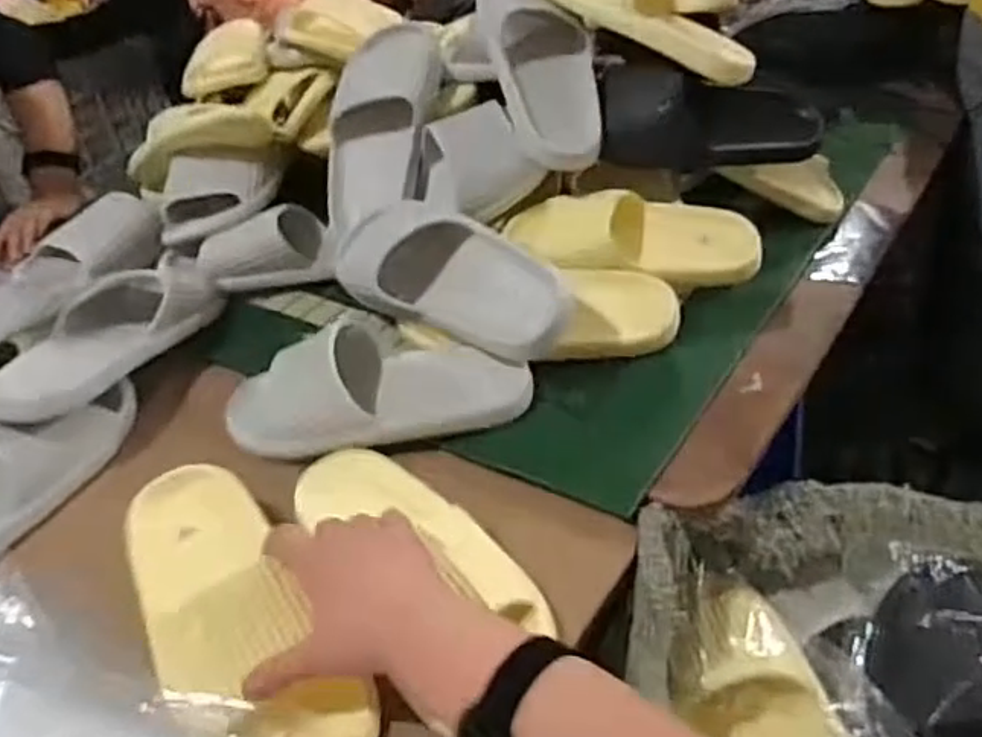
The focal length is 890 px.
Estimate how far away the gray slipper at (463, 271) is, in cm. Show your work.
Edges: (348, 238), (561, 321)
Real size across the line of sight ≈ 21.4 cm
Size in the image = √((561 - 348)² + (321 - 238)²) = 229 px
Depth = focal length × real size / size in the image = 890 × 21.4 / 229 = 83.2 cm
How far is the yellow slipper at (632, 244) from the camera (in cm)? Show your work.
Edges: (511, 218), (761, 266)
Real size across the line of sight ≈ 24.8 cm
Size in the image = √((761 - 511)² + (266 - 218)²) = 255 px
Depth = focal length × real size / size in the image = 890 × 24.8 / 255 = 86.6 cm
